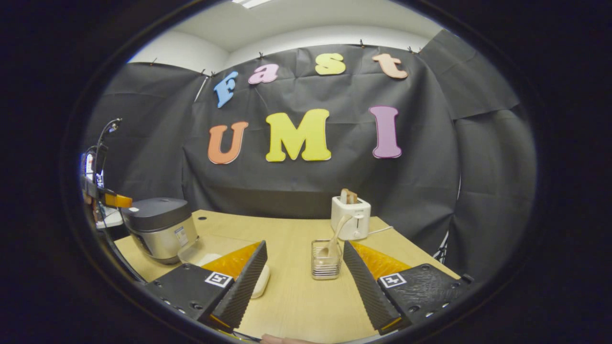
What is the distance between the camera and the surface at x=368, y=180? Answer: About 74.0 centimeters.
Not the pixel distance, the real one: how far is the surface at x=307, y=70 from the surface at x=368, y=180? Answer: About 85.0 centimeters.
Depth-wise, the surface at x=301, y=228 or the surface at x=369, y=205: which comes first? Answer: The surface at x=369, y=205.
The surface at x=343, y=205: less than 40 centimeters from camera? Return a boolean. Answer: False
I'm trying to figure out if the surface at x=307, y=70 or the surface at x=383, y=234 is closer to the camera. Which? Answer: The surface at x=383, y=234.
